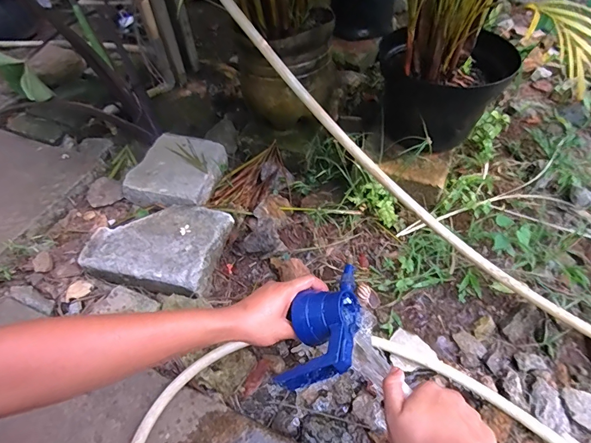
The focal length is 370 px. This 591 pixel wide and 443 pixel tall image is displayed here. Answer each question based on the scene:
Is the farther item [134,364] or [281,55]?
[281,55]

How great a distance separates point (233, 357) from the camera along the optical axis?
65.4cm

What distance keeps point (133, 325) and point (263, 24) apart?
739mm

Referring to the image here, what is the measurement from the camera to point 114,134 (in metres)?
1.130

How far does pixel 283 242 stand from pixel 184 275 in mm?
225

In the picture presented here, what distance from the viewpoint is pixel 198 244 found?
75.9 cm

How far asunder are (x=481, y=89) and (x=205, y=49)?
116.2 cm

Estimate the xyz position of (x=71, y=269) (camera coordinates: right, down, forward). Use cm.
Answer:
(-48.5, 10.3, 79.0)

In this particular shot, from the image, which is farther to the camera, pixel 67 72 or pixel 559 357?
pixel 67 72

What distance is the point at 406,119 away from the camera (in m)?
0.795

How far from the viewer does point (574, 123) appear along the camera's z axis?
1.011m

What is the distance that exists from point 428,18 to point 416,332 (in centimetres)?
57.4

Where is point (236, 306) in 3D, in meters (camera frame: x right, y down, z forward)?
(-0.076, 0.109, 0.471)

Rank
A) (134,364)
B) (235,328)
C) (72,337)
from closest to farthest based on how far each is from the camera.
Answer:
(72,337) → (134,364) → (235,328)

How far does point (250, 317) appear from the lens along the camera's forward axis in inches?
18.19

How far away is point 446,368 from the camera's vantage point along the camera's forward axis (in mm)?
622

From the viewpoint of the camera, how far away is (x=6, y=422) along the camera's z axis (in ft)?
1.901

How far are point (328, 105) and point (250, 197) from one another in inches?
13.17

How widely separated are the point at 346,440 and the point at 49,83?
1.364 metres

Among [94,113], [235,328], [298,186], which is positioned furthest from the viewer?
[94,113]

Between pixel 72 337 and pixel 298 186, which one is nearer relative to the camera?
pixel 72 337

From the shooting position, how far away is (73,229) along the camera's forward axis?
2.866 ft

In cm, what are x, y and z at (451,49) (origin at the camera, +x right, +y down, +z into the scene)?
(29.2, -32.2, 70.5)
